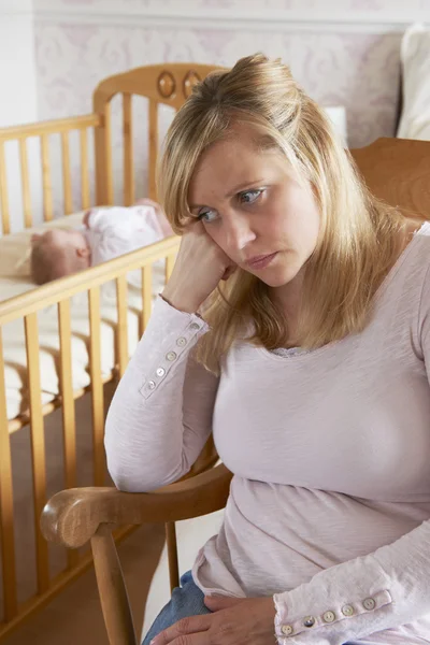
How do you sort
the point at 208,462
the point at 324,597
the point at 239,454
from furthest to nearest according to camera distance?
the point at 208,462 > the point at 239,454 > the point at 324,597

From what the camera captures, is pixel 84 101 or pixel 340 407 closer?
pixel 340 407

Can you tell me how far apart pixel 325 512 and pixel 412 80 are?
63.9 inches

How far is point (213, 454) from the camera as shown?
215 centimetres

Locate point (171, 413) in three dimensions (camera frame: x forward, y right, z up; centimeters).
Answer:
(109, -6, -12)

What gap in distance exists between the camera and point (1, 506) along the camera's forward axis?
5.18 feet

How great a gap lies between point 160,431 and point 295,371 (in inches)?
7.9

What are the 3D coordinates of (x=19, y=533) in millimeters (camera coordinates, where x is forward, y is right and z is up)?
(2033, -471, -510)

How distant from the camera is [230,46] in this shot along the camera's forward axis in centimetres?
275

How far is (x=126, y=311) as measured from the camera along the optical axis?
5.86 feet

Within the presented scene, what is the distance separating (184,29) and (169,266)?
1268 mm

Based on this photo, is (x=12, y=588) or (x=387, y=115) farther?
(x=387, y=115)

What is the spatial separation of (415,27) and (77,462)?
1522 mm

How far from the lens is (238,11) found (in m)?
2.68

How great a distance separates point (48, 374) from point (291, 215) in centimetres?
91

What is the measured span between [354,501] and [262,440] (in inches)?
5.2

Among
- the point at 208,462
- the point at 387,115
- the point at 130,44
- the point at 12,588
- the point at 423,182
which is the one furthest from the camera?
the point at 130,44

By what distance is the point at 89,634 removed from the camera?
1754 mm

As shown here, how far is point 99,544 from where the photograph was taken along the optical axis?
1.10 m

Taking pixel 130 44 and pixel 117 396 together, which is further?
pixel 130 44

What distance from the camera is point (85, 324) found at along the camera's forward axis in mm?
1895

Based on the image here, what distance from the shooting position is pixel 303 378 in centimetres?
101

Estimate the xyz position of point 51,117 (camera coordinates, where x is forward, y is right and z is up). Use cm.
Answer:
(324, -63, 79)
